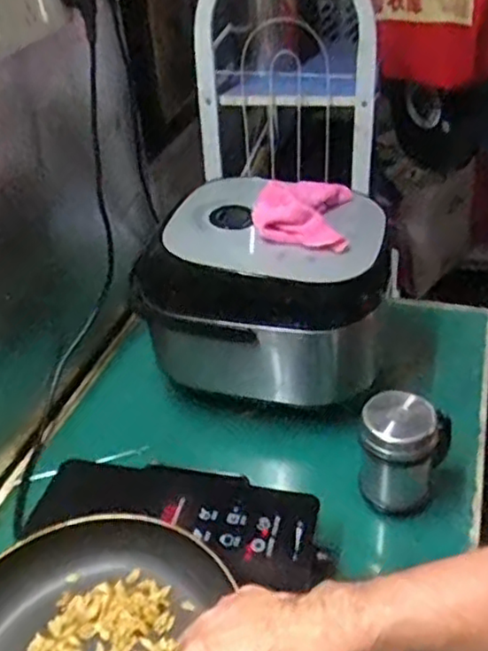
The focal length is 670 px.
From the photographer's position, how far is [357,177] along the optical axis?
123.5 cm

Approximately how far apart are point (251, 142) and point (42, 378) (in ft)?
1.870

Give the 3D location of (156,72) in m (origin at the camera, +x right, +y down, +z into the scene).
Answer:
(-0.162, -0.466, 1.225)

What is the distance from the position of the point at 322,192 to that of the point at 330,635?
2.108 feet

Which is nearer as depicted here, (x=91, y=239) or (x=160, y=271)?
(x=160, y=271)

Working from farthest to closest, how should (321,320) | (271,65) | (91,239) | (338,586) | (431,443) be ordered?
(271,65) → (91,239) → (321,320) → (431,443) → (338,586)

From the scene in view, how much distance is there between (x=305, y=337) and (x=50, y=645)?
42.5 centimetres

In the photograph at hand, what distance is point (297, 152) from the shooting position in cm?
122.2

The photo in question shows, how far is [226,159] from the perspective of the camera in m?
1.221

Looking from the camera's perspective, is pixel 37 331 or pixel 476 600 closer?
pixel 476 600

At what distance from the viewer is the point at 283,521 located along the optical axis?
2.438ft

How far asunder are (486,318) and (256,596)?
0.771 metres

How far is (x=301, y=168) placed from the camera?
4.075 ft

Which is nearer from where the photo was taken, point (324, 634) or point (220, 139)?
point (324, 634)

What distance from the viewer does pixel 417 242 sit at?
1.993 metres

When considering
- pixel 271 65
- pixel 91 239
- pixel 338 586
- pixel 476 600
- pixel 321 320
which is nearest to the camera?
pixel 476 600

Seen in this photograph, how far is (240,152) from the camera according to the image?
4.055 feet

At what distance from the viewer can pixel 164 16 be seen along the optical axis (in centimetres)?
117.9

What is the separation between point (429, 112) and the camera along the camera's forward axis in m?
1.395

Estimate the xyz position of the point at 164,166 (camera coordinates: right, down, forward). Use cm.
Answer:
(-15.8, -31.6, 132.7)

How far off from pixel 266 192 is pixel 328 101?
359mm

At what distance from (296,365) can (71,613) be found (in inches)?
15.08

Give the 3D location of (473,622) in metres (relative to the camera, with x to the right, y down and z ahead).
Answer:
(0.137, 0.176, 0.406)
